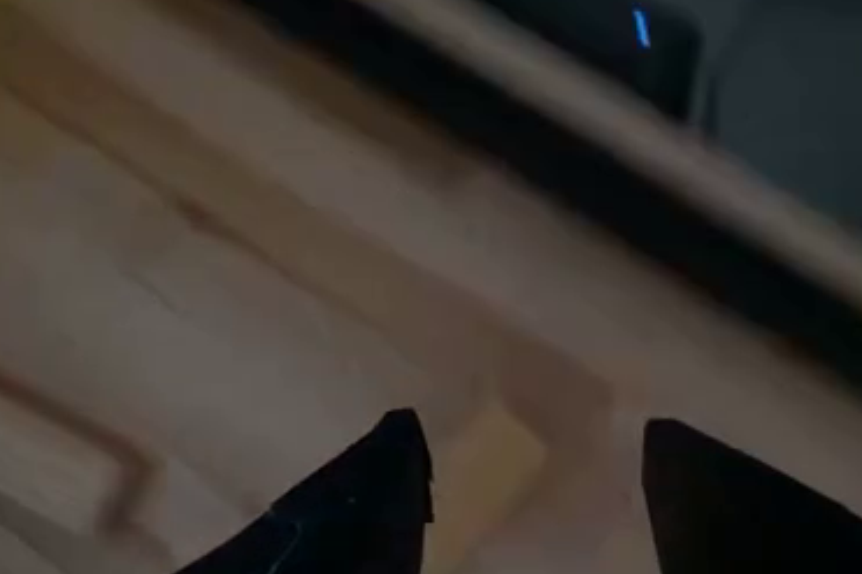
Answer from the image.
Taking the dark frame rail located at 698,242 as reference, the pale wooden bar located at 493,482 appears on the left side in the photo.
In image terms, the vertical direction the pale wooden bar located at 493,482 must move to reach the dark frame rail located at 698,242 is up.
